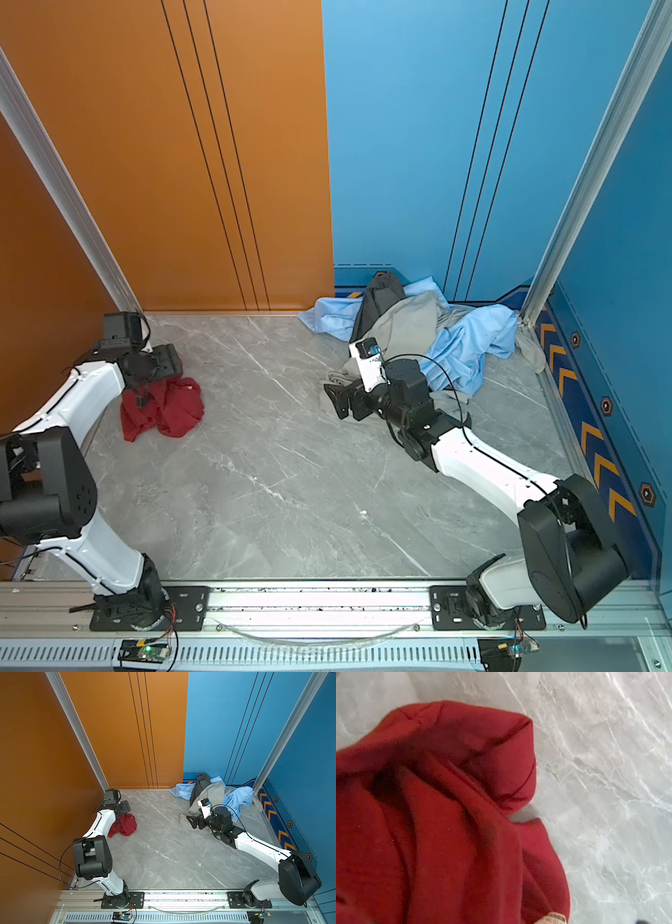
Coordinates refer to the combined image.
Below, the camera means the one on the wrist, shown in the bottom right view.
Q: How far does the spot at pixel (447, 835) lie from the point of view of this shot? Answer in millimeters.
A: It's roughly 154 mm from the lens.
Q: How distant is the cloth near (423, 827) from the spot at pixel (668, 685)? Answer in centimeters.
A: About 26 cm, straight-line.
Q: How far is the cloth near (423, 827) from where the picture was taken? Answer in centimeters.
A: It's roughly 15 cm from the lens.
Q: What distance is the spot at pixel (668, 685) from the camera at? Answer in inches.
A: Maybe 11 in.
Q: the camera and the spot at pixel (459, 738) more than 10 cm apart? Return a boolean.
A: true
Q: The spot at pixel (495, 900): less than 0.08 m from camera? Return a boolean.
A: false
